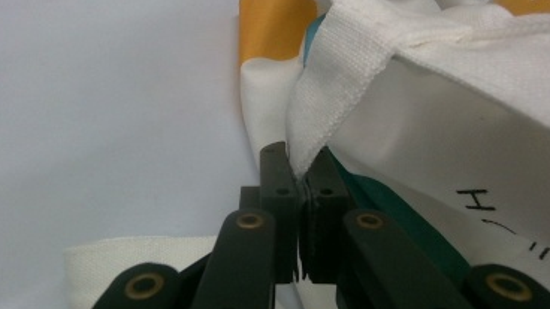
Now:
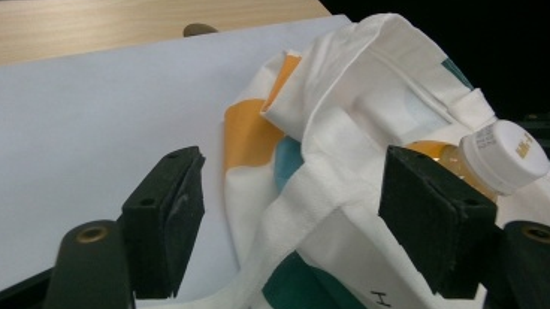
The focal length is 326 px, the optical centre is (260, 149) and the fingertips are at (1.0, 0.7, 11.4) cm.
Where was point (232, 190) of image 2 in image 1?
[249, 86]
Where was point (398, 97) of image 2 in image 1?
out of view
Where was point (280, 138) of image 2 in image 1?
[312, 18]
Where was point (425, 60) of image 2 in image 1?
out of view
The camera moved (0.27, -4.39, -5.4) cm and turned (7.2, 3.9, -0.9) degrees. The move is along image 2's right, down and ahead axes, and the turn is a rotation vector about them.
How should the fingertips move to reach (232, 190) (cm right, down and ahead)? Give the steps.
In image 1: (249, 86)
Lens distortion: small
Without the rotation = (249, 86) rotated by (-7.2, -3.9, 0.9) degrees = (228, 127)
Parallax in y = 127 - 190 = -63 px
Pixels from centre = 127 - 149 = -22 px
Depth = (focal length * move down - pixels from centre * move ahead) / parallax = (326 * (-4.39) - (-22) * (-5.4)) / (-63) = (-1431.14 - 118.8) / (-63) = -1549.94 / (-63) = 24.6 cm
Right of the camera = (x - centre x) * depth / focal length = (232 - 260) * 24.6 / 326 = -2.1 cm
Down from the camera = (y - centre y) * depth / focal length = (190 - 149) * 24.6 / 326 = 3.1 cm
Offset = (right, down, depth) - fingertips = (-2.1, 3.1, 24.6) - (1.0, 0.7, 11.4) = (-3.1, 2.4, 13.2) cm
Between the fingers? no
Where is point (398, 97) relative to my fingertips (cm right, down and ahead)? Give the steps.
In image 1: out of view, so can't triangulate
Depth: about 24.1 cm
Right of the camera = (x - centre x) * depth / focal length = (398 - 260) * 24.1 / 326 = 10.2 cm
Down from the camera = (y - centre y) * depth / focal length = (97 - 149) * 24.1 / 326 = -3.8 cm
Offset = (right, down, depth) - fingertips = (10.2, -3.8, 24.1) - (1.0, 0.7, 11.4) = (9.2, -4.5, 12.7) cm
Between the fingers? no
